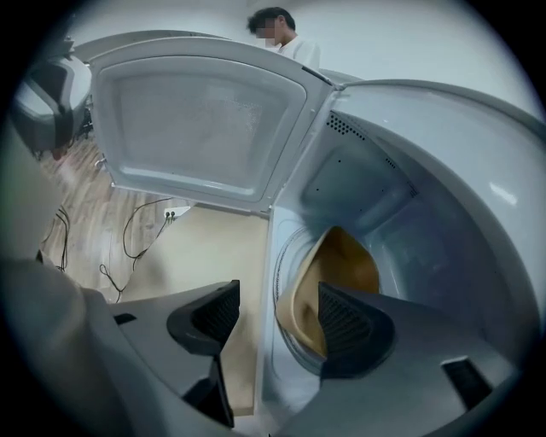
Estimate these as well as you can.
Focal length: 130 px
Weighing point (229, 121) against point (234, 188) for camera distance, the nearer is point (229, 121).
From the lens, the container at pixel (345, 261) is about 19.9 cm away.
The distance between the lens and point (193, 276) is 16.4 cm.
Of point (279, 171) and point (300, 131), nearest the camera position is point (300, 131).
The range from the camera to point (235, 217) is 25.5 cm.
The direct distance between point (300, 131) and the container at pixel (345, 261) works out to 21.3 cm.
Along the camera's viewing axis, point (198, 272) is 17.0 cm out.
